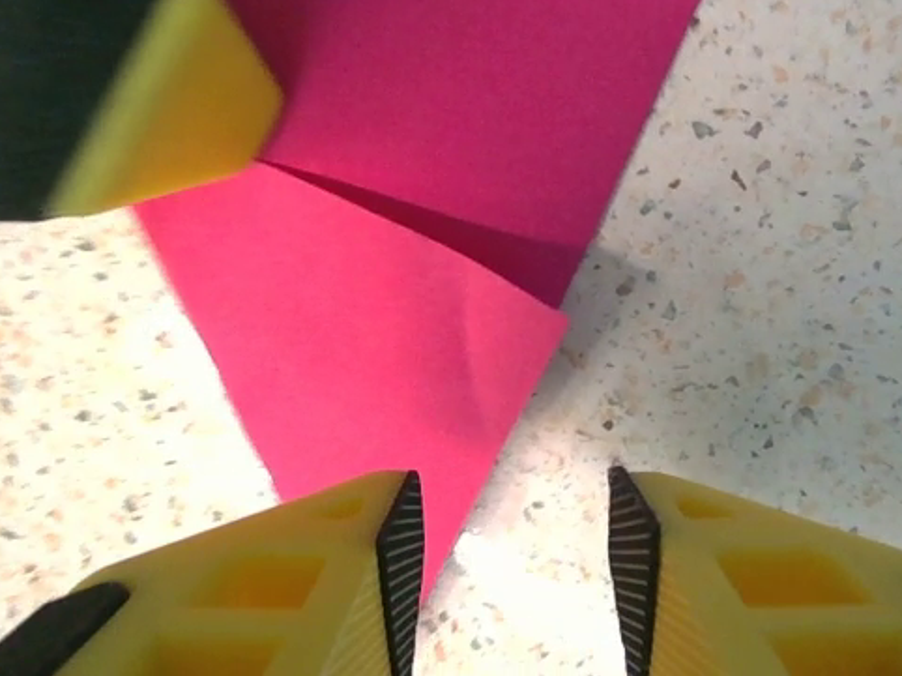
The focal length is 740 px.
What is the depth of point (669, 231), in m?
0.145
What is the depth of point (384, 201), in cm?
15.7
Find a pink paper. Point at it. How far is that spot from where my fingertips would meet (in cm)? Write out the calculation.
Where the fingertips would meet: at (517, 508), depth ≈ 9.3 cm
Pink paper: at (367, 349), depth ≈ 15.5 cm
Forward = object depth - fingertip depth = 15.5 - 9.3 = 6.2 cm
Right of the fingertips ≈ -3.1 cm
Down from the fingertips ≈ -1.1 cm
Distance = sqrt(forward^2 + right^2 + down^2) = sqrt(6.2^2 + (-3.1)^2 + (-1.1)^2) = 7.0 cm
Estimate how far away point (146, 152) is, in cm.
9.4
